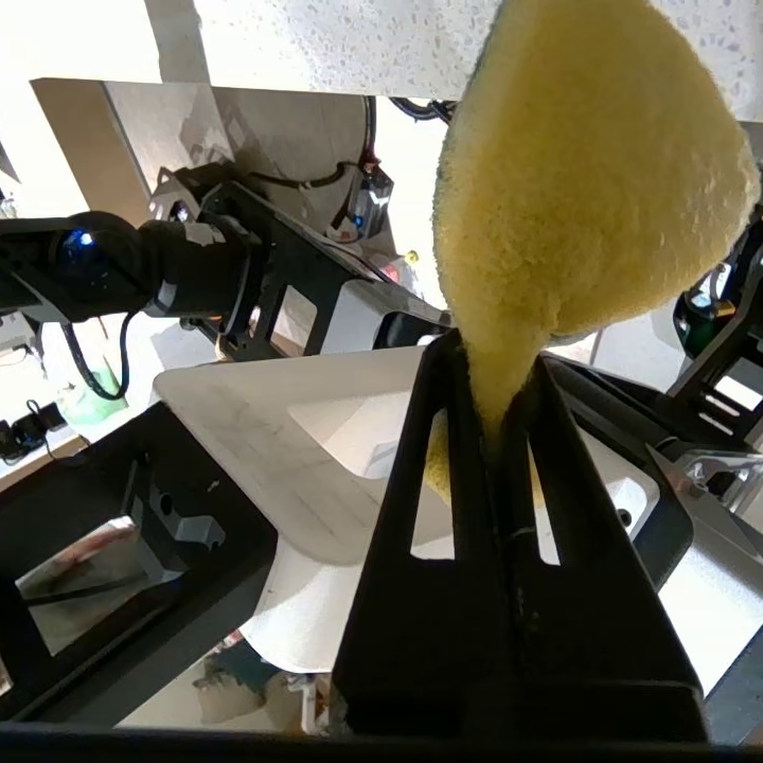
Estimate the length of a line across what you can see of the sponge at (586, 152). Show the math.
Actual span ≈ 5.4 cm
Edge pixels: (437, 271), (701, 61)
Span in the image = √((701 - 437)² + (271 - 61)²) = 337 px
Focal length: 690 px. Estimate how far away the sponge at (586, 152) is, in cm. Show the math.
Depth = focal length · actual span / span in the image = 690 · 5.4 / 337 = 11.1 cm
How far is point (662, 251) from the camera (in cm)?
10.9
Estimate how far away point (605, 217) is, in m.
0.106
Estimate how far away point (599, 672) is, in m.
0.071
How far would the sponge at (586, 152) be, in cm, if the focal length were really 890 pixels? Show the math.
Depth = focal length · actual span / span in the image = 890 · 5.4 / 337 = 14.3 cm
